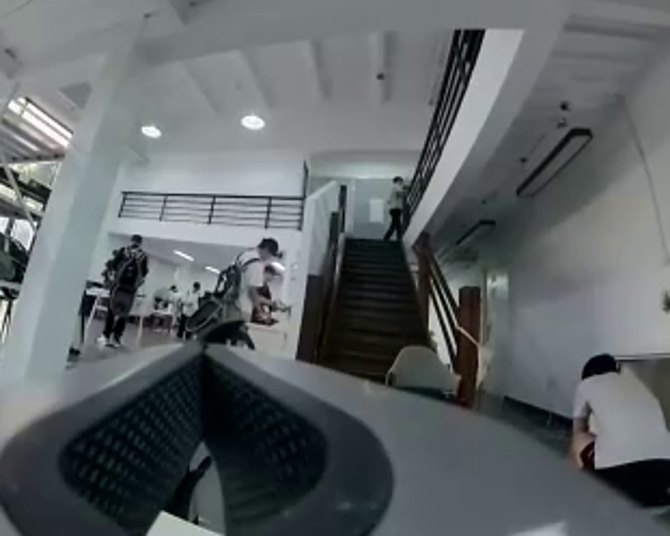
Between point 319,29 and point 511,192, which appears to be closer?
point 319,29

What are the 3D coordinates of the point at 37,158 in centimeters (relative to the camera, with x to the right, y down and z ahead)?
(-188.7, -64.1, 140.9)

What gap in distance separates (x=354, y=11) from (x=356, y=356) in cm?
335.1

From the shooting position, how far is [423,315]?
14.908 feet

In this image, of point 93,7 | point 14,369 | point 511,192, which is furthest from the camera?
point 511,192

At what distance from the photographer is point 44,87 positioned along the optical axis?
5.356ft

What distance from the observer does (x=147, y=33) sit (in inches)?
55.65

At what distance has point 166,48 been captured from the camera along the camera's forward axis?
1496 mm

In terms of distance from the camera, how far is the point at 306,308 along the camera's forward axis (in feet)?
10.015

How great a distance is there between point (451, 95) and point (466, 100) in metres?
0.958

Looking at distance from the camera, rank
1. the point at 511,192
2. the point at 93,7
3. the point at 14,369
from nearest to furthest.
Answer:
the point at 14,369, the point at 93,7, the point at 511,192

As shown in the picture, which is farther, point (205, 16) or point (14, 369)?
point (205, 16)

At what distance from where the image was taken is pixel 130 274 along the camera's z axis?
13.281 ft

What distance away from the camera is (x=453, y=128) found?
10.357 feet

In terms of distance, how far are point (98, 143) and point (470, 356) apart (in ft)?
10.311

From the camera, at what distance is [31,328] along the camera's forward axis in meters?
1.087

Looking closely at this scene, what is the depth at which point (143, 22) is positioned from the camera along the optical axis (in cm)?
142.5

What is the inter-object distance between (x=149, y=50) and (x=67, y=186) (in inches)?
42.11

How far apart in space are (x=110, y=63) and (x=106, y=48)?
0.240m

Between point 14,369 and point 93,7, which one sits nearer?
point 14,369

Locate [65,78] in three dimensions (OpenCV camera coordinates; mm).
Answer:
(-1986, -1412, 1586)

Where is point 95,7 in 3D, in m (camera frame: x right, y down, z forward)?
(-1.463, -1.707, 1.264)

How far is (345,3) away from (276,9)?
0.376 metres
